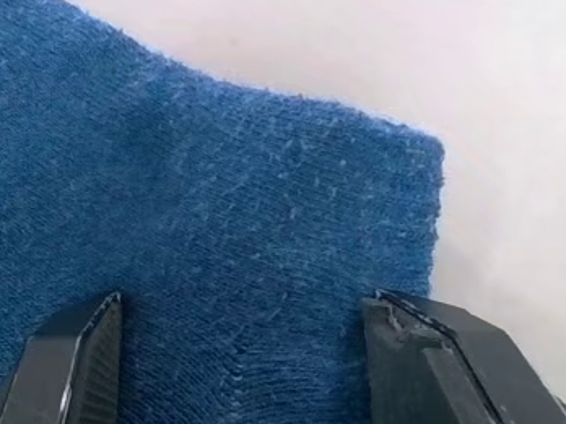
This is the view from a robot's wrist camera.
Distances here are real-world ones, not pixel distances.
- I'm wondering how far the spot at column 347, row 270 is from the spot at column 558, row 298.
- 44 millimetres.
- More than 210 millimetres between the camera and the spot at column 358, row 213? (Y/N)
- N.
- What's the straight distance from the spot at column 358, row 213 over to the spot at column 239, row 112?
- 23 millimetres.
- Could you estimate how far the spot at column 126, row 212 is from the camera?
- 98 millimetres.
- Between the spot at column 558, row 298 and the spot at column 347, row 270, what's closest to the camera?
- The spot at column 347, row 270.
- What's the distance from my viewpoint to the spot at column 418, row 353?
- 76 millimetres.
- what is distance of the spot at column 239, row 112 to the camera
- 99 millimetres.
